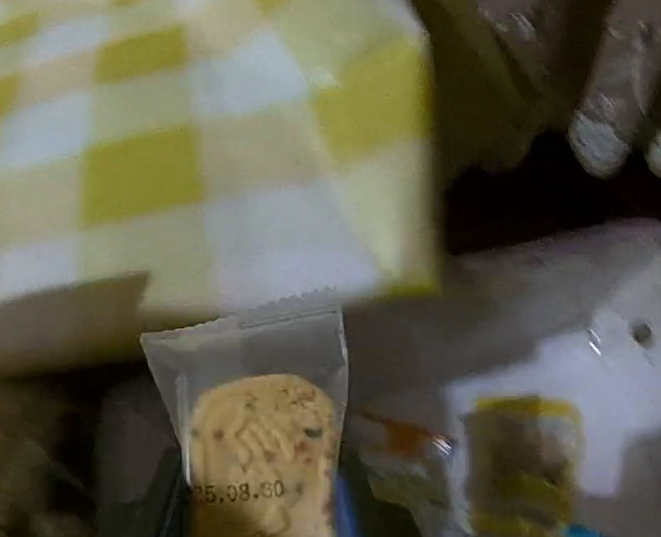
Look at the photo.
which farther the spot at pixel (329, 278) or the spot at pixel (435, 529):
the spot at pixel (435, 529)
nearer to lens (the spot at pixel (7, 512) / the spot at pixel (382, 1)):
the spot at pixel (7, 512)
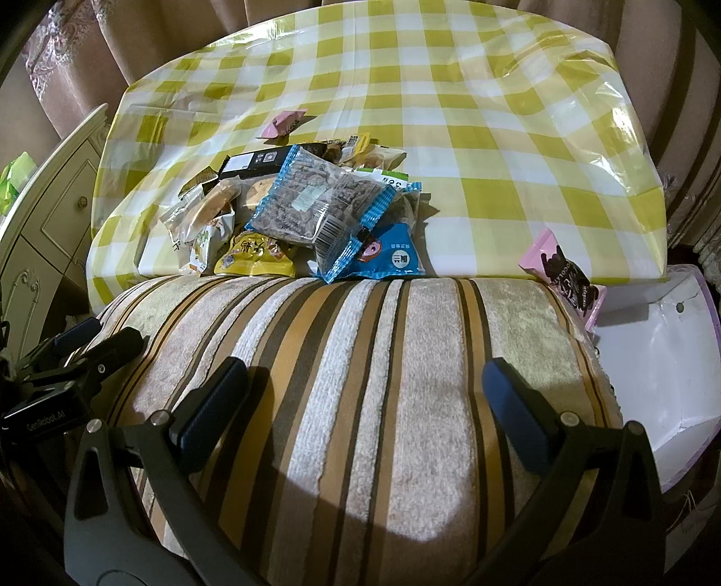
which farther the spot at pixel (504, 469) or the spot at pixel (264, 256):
the spot at pixel (264, 256)
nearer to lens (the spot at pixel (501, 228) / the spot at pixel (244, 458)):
the spot at pixel (244, 458)
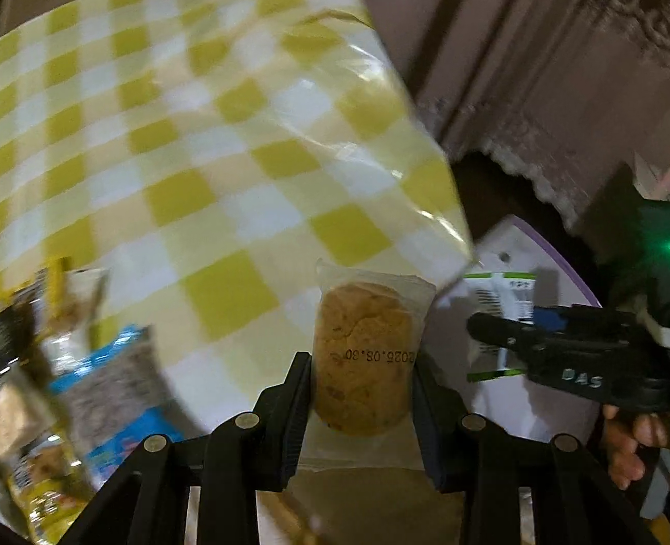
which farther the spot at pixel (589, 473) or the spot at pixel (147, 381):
the spot at pixel (147, 381)
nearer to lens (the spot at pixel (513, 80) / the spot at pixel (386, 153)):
the spot at pixel (386, 153)
